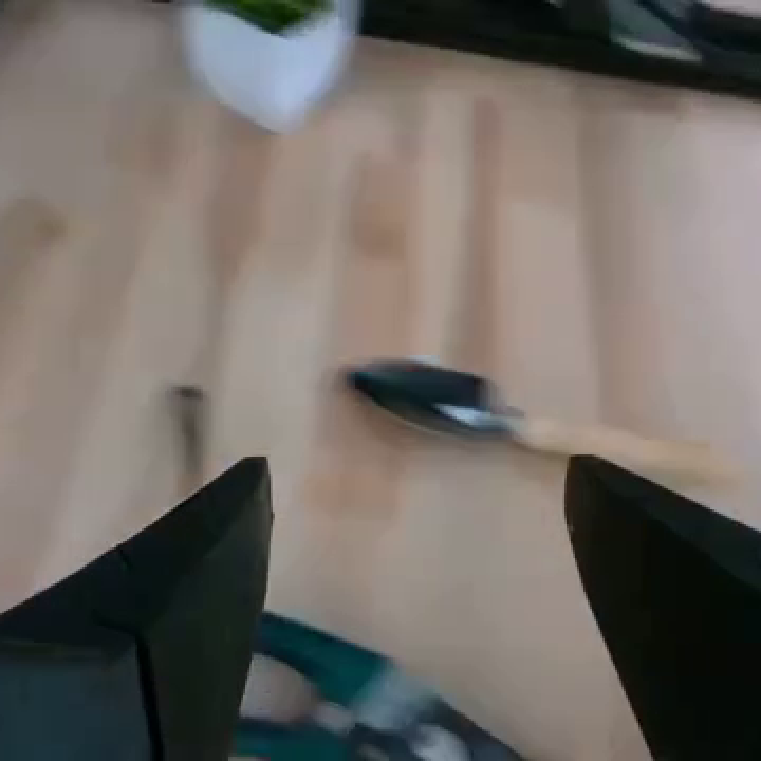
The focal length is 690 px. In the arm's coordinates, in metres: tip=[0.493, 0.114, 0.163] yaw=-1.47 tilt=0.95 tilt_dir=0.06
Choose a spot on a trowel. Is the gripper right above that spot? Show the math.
Trowel: at (510, 423)
Spot straight below the gripper: (370, 678)
Offset right in the image ≈ 0.063 m
Offset up in the image ≈ 0.107 m
Image right, in the arm's axes = (cos(yaw), sin(yaw)) = (cos(-1.47), sin(-1.47)) = (0.101, -0.995)
Image up, in the arm's axes = (-sin(yaw), cos(yaw)) = (0.995, 0.101)
Move = offset right · image right + offset up · image up = 0.063 · (0.101, -0.995) + 0.107 · (0.995, 0.101) = (0.113, -0.052) m
Goal = tip + move = (0.493, 0.114) + (0.113, -0.052) = (0.606, 0.062) m
Distance to move = √(0.113² + (-0.052)²) = 0.124 m
Lined up (within 0.02 m)? 0.124 ≥ 0.02, so no
